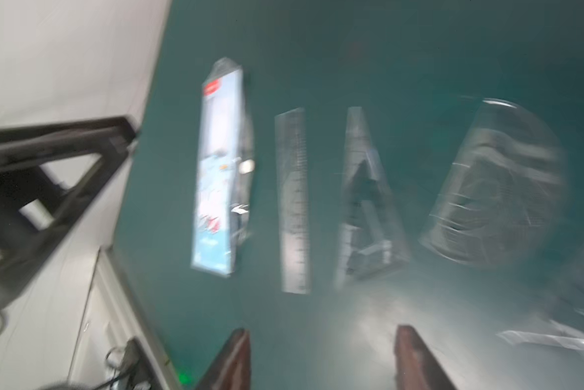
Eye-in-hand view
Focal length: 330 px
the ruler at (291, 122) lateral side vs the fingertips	left
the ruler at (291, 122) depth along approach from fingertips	24.9cm
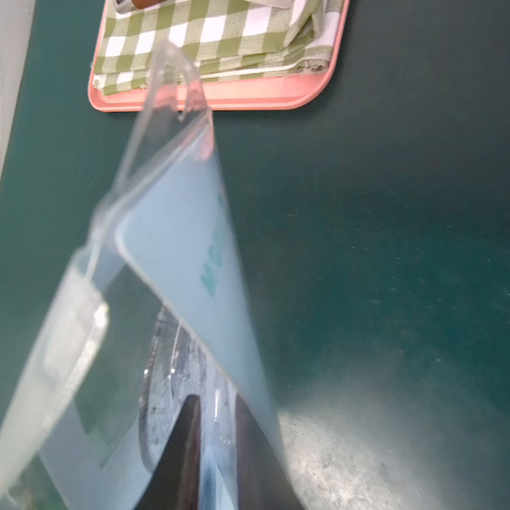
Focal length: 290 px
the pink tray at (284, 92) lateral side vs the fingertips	right
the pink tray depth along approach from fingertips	22.3cm
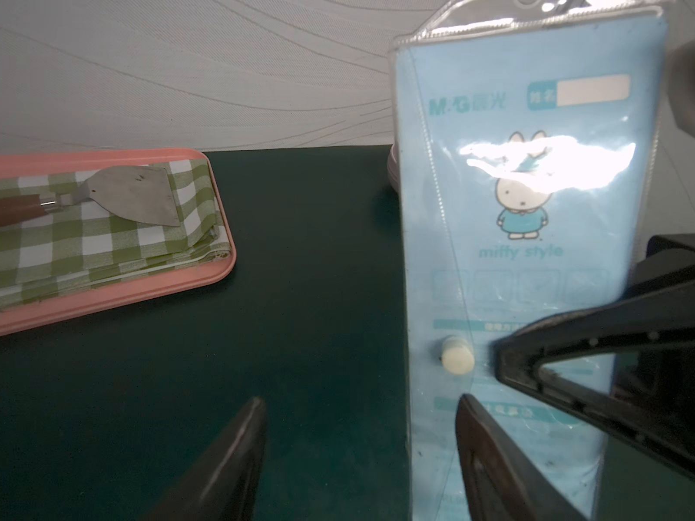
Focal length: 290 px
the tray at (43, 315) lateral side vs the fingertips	left
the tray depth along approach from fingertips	14.4cm
